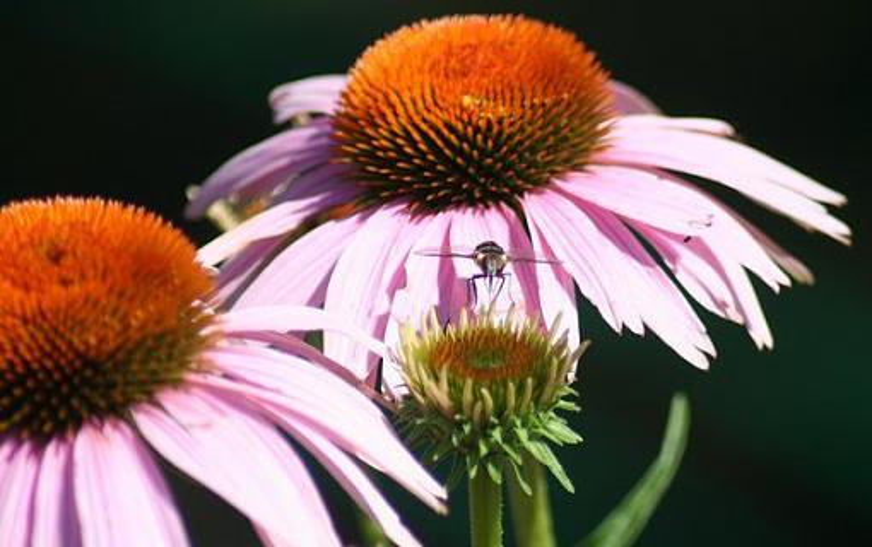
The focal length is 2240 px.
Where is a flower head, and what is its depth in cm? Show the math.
Location: (506, 185)
Endpoints: (219, 170), (845, 226)
Size in pixels = sqrt((845 - 219)^2 + (226 - 170)^2) = 628 px
Physical size: about 8.0 cm
Depth = focal length * physical size / size in pixels = 2240 * 8.0 / 628 = 28.5 cm
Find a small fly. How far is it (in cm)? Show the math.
Location: (488, 267)
Endpoints: (416, 253), (559, 262)
Size in pixels = sqrt((559 - 416)^2 + (262 - 253)^2) = 143 px
Physical size: about 1.7 cm
Depth = focal length * physical size / size in pixels = 2240 * 1.7 / 143 = 26.6 cm
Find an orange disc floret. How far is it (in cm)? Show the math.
Location: (471, 111)
Endpoints: (334, 135), (607, 91)
Size in pixels = sqrt((607 - 334)^2 + (135 - 91)^2) = 277 px
Physical size: about 3.6 cm
Depth = focal length * physical size / size in pixels = 2240 * 3.6 / 277 = 29.1 cm
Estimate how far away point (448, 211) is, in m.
0.284
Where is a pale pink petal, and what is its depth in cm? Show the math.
Location: (730, 173)
Endpoints: (612, 132), (848, 229)
Size in pixels = sqrt((848 - 612)^2 + (229 - 132)^2) = 255 px
Physical size: about 3.3 cm
Depth = focal length * physical size / size in pixels = 2240 * 3.3 / 255 = 29.0 cm
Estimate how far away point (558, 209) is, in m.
0.278
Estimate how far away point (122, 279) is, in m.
0.236
